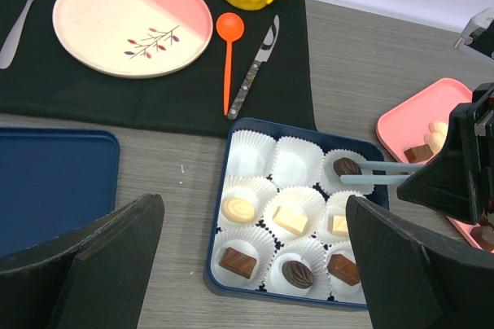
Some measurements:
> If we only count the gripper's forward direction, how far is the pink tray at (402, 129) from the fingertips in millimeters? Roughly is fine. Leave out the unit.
256
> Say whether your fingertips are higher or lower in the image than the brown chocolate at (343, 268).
higher
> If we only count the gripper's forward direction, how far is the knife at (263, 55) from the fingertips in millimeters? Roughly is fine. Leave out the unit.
341
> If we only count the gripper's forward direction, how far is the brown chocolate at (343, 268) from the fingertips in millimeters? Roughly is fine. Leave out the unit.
51
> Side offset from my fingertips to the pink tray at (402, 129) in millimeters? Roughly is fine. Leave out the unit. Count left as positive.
-214
